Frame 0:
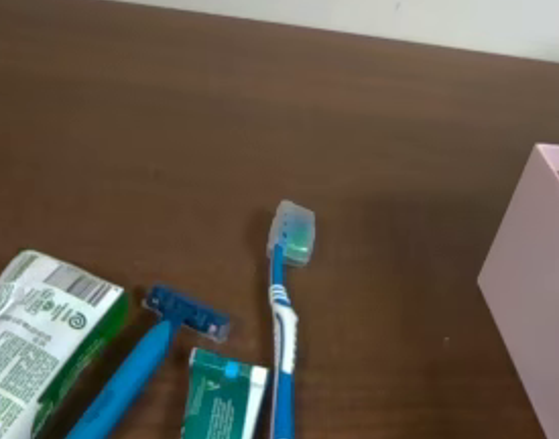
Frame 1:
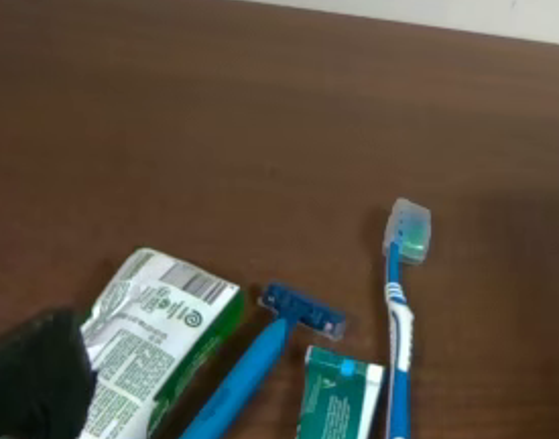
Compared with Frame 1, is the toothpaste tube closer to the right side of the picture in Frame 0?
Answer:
no
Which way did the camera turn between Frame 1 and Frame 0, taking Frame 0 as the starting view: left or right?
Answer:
left
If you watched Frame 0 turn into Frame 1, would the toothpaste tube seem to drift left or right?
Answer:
right
